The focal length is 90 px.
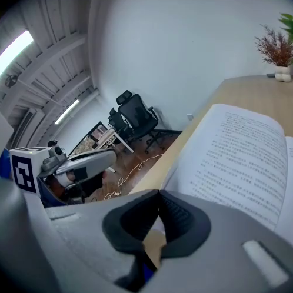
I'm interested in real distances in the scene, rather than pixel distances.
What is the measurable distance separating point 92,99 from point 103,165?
4972 mm

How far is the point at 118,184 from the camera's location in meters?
1.887

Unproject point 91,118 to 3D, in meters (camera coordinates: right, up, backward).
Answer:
(-2.914, 1.435, -4.261)

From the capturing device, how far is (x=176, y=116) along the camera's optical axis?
1318mm

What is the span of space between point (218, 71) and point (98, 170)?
963mm

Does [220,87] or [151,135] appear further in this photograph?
[151,135]

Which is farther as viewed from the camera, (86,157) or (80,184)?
(80,184)

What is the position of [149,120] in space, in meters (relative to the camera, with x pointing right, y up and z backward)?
(0.048, 0.542, -1.792)

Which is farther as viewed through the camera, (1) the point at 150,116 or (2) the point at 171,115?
(1) the point at 150,116

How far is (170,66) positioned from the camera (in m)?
0.734

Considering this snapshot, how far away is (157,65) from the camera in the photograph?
83.0 centimetres

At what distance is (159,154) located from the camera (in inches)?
65.69

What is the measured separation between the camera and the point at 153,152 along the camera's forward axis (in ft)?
5.999

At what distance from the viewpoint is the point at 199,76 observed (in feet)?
1.964

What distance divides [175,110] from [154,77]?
22.00 inches

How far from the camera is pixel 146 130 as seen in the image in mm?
1571

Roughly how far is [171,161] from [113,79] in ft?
8.095

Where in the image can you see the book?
(259, 161)
